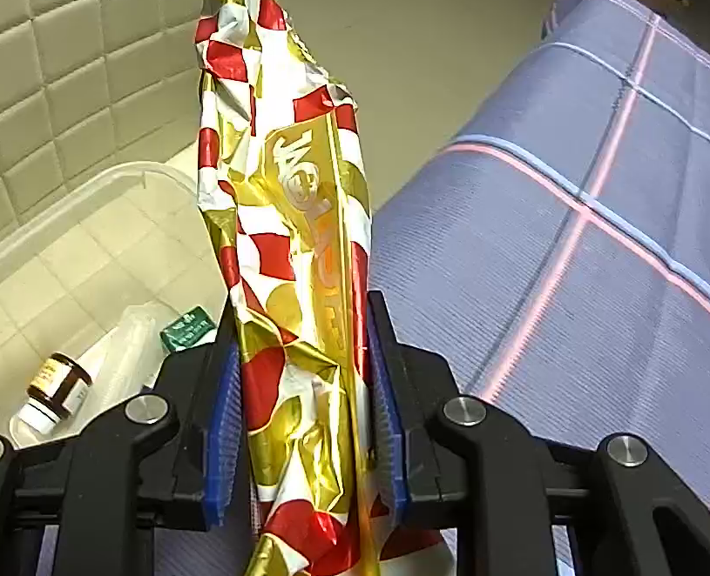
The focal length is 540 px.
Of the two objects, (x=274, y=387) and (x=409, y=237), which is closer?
(x=274, y=387)

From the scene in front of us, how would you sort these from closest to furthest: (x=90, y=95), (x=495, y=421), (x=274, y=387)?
1. (x=495, y=421)
2. (x=274, y=387)
3. (x=90, y=95)

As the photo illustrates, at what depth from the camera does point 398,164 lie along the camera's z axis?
4.412 ft

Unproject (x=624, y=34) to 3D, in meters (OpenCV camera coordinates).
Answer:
(0.250, -0.213, 0.401)

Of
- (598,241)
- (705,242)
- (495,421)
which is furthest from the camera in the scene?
(705,242)

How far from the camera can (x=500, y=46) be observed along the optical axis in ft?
5.87

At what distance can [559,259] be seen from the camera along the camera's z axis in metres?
0.24

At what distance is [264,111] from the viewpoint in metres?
0.14

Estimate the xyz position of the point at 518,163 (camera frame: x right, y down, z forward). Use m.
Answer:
(0.086, -0.062, 0.265)

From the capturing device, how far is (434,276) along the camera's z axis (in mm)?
216

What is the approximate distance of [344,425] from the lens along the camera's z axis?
0.344ft

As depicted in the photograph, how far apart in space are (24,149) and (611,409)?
0.46 meters

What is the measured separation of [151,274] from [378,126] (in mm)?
1017

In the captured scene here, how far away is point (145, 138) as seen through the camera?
529 mm

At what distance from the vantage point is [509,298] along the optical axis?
0.719 ft

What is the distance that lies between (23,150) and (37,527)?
42.6cm

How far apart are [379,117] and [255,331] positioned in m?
1.40

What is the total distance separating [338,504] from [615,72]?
38.1 cm

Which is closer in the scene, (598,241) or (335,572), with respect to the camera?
(335,572)

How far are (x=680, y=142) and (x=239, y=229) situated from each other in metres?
0.35

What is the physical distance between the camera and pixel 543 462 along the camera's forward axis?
80mm

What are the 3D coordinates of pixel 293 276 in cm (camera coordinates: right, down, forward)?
(-1.3, -0.2, 11.6)

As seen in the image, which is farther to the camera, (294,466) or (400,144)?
(400,144)
